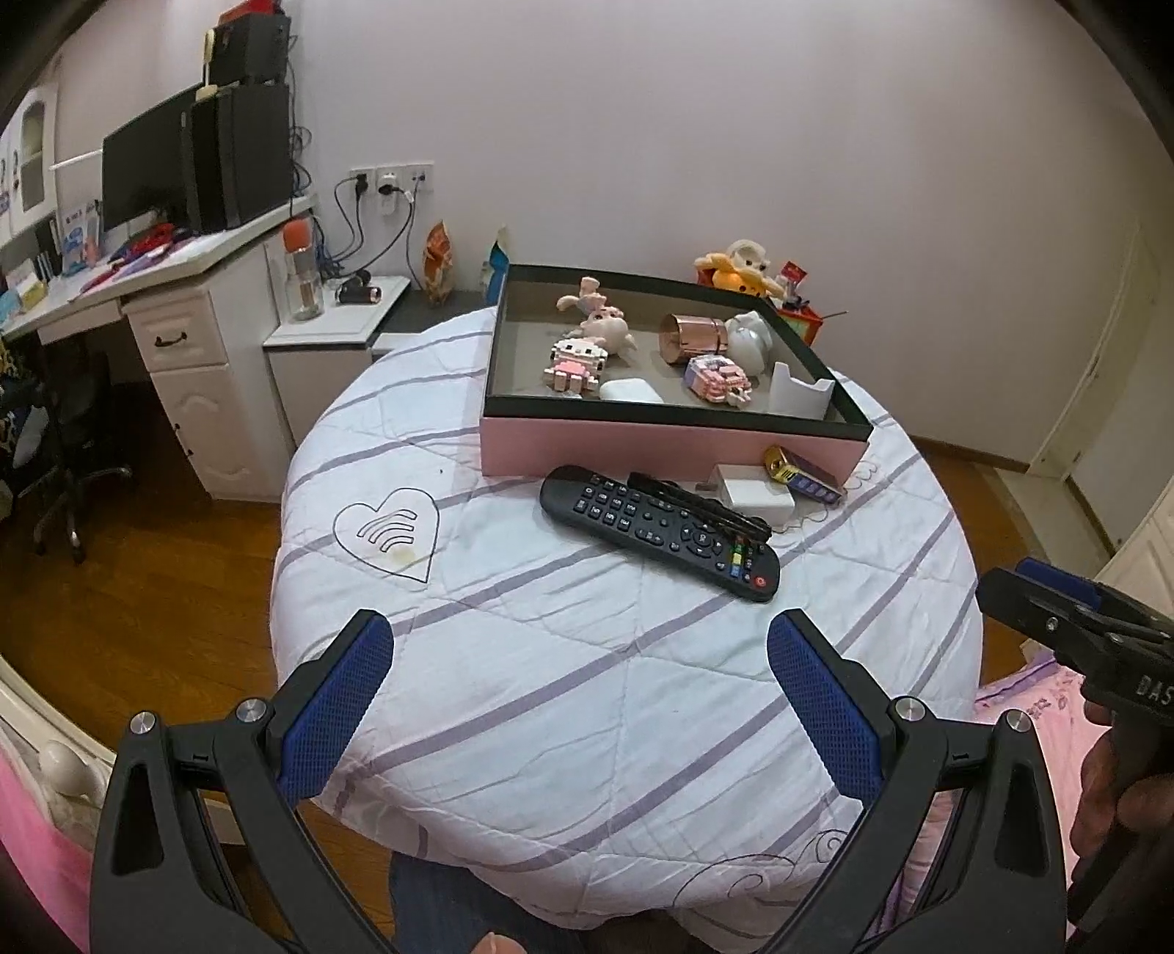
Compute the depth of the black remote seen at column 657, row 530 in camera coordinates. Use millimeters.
Looks like 257 millimeters.
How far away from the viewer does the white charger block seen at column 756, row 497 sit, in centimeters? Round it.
28 centimeters or so.
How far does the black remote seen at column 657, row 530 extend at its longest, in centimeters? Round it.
I'd put the black remote seen at column 657, row 530 at 15 centimeters.
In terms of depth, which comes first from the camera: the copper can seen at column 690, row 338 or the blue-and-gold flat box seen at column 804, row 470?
The blue-and-gold flat box is nearer.
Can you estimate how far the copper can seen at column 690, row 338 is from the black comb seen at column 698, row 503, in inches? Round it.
Best guess: 7 inches.
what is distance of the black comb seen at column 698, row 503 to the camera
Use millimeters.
That's 271 millimeters.
